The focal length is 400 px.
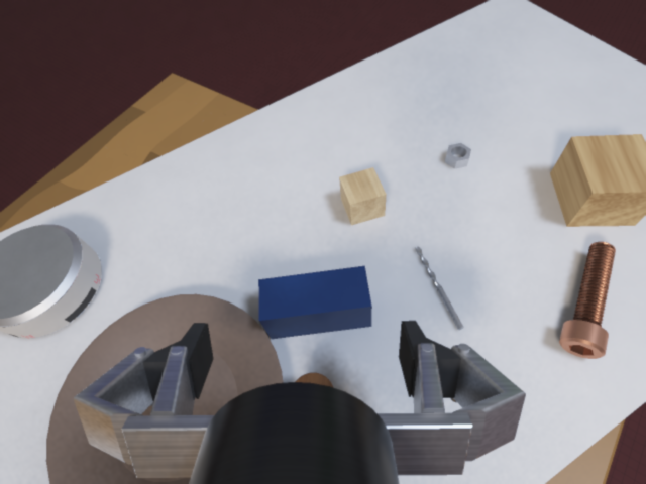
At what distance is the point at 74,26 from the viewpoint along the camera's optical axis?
2.191 meters

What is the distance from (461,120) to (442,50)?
108 mm

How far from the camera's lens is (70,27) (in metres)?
2.189

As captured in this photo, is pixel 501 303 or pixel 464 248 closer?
pixel 501 303

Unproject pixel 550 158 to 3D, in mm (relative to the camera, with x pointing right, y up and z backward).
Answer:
(196, 72, -347)

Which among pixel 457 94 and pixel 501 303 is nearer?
pixel 501 303

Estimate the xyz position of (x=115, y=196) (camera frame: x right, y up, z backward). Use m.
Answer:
(-0.192, 0.042, -0.372)

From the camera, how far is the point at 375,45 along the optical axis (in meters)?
1.850

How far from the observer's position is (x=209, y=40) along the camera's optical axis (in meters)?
1.998

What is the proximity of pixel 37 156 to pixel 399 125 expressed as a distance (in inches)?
71.84

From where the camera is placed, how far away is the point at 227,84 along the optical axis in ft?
5.932

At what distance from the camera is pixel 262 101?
1.725 m

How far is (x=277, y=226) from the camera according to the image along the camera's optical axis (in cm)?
33.7

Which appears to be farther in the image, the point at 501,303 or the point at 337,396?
the point at 501,303

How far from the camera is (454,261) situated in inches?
12.01

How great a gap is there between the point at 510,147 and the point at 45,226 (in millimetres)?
392

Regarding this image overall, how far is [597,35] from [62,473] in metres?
2.259
